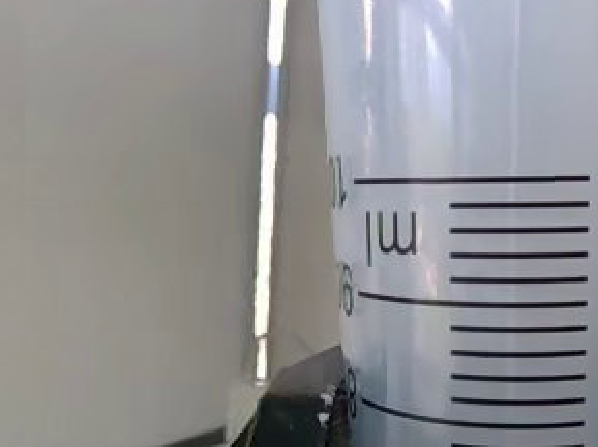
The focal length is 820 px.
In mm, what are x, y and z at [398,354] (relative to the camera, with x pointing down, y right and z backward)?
(12, 9, -77)

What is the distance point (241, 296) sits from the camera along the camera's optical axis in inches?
39.60

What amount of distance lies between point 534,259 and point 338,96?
0.026 meters

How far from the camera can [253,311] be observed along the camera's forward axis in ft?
3.369

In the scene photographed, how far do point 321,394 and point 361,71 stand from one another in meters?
0.032

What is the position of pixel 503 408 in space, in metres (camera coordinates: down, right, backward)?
(0.017, 0.018, -0.071)

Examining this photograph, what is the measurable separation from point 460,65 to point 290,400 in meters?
0.036

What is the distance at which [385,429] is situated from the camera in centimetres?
7.9

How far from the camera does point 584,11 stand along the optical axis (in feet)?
0.226

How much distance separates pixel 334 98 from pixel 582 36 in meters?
0.025

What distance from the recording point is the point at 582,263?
0.069m

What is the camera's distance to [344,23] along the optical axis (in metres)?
0.081

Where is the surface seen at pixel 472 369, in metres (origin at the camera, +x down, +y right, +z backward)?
(0.013, 0.016, -0.072)

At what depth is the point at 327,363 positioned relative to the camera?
3.63 inches

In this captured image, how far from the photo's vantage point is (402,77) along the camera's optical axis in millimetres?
74

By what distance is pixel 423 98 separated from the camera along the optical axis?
73mm
